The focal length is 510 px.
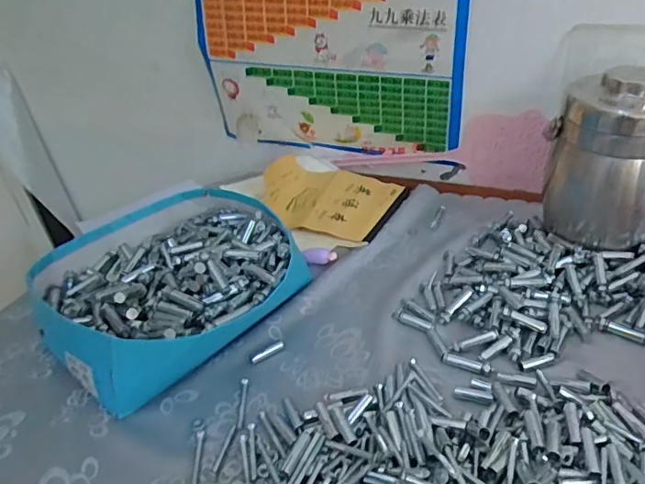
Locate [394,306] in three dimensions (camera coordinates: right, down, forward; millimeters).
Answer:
(91, 79, 630)

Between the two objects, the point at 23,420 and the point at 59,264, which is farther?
the point at 59,264

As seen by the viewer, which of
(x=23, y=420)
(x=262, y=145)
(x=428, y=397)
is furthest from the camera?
(x=262, y=145)

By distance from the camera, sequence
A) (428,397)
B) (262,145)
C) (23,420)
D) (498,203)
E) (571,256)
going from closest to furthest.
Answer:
(428,397)
(23,420)
(571,256)
(498,203)
(262,145)

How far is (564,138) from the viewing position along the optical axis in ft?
2.006

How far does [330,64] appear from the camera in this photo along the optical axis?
0.845 meters

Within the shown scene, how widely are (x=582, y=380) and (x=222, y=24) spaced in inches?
30.82

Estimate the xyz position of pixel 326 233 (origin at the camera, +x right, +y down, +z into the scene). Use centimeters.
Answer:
(0.7, -1.3, 78.0)

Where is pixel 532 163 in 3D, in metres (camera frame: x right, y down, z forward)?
(0.339, -0.127, 0.793)

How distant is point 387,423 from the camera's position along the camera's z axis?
18.91 inches

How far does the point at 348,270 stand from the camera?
2.314 ft

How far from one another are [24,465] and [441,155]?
2.322 ft

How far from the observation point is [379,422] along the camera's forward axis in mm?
486

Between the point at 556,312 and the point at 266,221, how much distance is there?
37.3cm

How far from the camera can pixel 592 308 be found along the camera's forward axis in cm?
57.9

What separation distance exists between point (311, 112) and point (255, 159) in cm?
19.3

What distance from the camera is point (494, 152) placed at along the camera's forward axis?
821 mm

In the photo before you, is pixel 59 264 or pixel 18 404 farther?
pixel 59 264

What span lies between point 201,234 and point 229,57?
1.318ft

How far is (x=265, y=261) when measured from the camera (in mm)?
608

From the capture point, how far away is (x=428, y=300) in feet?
2.041

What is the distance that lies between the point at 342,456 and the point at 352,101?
60.0cm

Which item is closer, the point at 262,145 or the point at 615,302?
the point at 615,302
